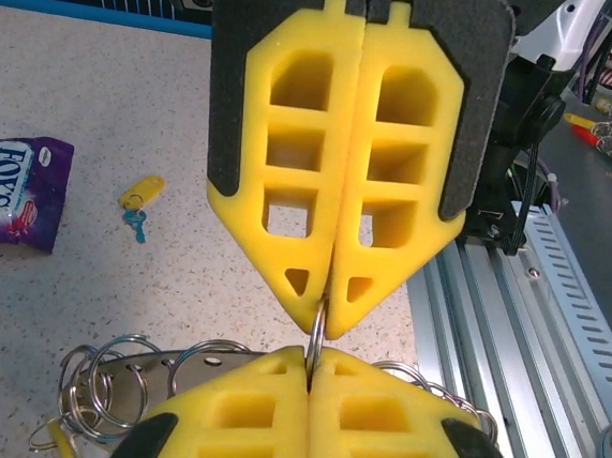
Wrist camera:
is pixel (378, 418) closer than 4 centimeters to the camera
No.
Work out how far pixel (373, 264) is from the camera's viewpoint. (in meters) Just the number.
0.083
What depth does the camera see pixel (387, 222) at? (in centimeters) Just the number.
9.3
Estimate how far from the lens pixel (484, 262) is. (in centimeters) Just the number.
38.4
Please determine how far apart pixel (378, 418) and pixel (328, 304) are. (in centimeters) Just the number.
2.3
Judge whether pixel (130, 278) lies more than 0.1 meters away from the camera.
Yes.
